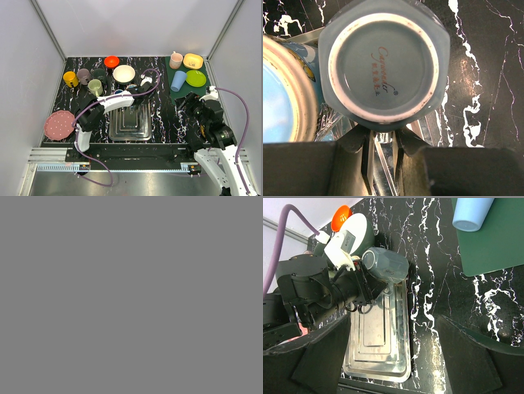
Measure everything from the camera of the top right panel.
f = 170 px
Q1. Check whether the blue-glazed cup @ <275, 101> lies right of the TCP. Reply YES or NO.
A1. NO

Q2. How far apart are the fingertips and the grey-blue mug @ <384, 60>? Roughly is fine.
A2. My estimate: 3 in.

